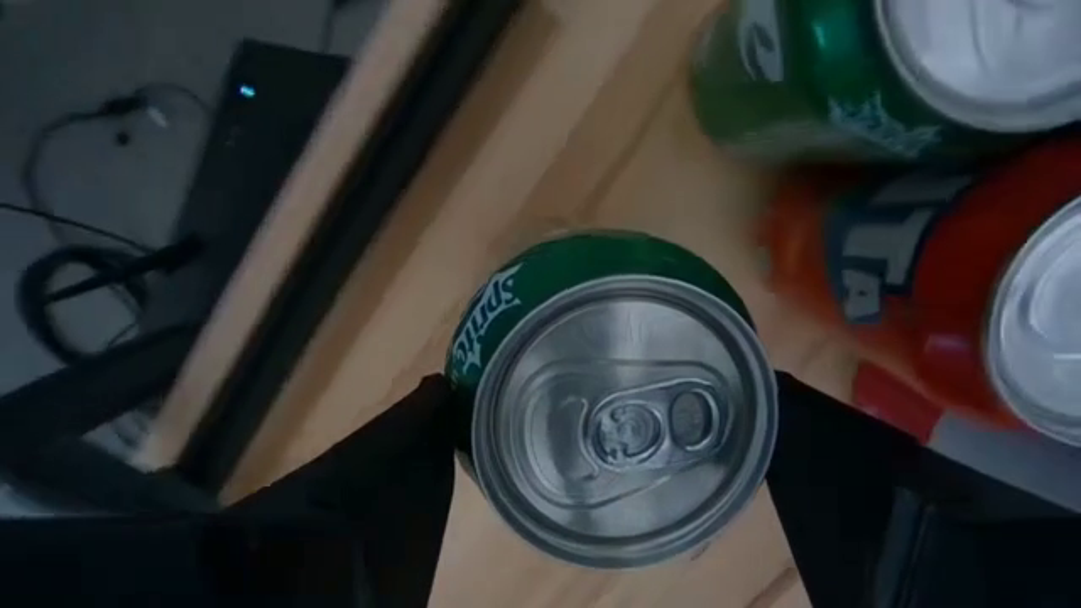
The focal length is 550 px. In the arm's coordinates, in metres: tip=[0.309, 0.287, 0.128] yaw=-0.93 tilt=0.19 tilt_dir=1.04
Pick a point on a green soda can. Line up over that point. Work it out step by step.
Green soda can: pixel (610, 372)
Where the gripper would land: (594, 404)
Offset right in the picture ≈ 0.002 m
Offset up in the picture ≈ 0.011 m
Picture right, in the arm's axes = (cos(yaw), sin(yaw)) = (cos(-0.93), sin(-0.93)) = (0.598, -0.802)
Picture up, in the arm's axes = (-sin(yaw), cos(yaw)) = (0.802, 0.598)
Move = offset right × picture right + offset up × picture up = 0.002 × (0.598, -0.802) + 0.011 × (0.802, 0.598) = (0.010, 0.005) m
Goal = tip + move = (0.309, 0.287) + (0.010, 0.005) = (0.319, 0.292) m
Length of the move = √(0.010² + 0.005²) = 0.011 m
Already lined up (within 0.02 m)? 0.011 < 0.02, so yes
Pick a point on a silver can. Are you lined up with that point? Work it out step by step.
Silver can: pixel (985, 53)
Where the gripper would land: (594, 404)
Offset right in the picture ≈ 0.064 m
Offset up in the picture ≈ 0.064 m
Picture right, in the arm's axes = (cos(yaw), sin(yaw)) = (cos(-0.93), sin(-0.93)) = (0.598, -0.802)
Picture up, in the arm's axes = (-sin(yaw), cos(yaw)) = (0.802, 0.598)
Move = offset right × picture right + offset up × picture up = 0.064 × (0.598, -0.802) + 0.064 × (0.802, 0.598) = (0.090, -0.013) m
Goal = tip + move = (0.309, 0.287) + (0.090, -0.013) = (0.399, 0.274) m
Length of the move = √(0.090² + (-0.013)²) = 0.091 m
Lined up (within 0.02 m)? 0.091 ≥ 0.02, so no
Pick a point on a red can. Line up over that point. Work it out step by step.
Red can: pixel (918, 255)
Where the gripper would land: (594, 404)
Offset right in the picture ≈ 0.071 m
Offset up in the picture ≈ 0.028 m
Picture right, in the arm's axes = (cos(yaw), sin(yaw)) = (cos(-0.93), sin(-0.93)) = (0.598, -0.802)
Picture up, in the arm's axes = (-sin(yaw), cos(yaw)) = (0.802, 0.598)
Move = offset right × picture right + offset up × picture up = 0.071 × (0.598, -0.802) + 0.028 × (0.802, 0.598) = (0.065, -0.040) m
Goal = tip + move = (0.309, 0.287) + (0.065, -0.040) = (0.374, 0.247) m
Length of the move = √(0.065² + (-0.040)²) = 0.076 m
Already lined up (within 0.02 m)? 0.076 ≥ 0.02, so no
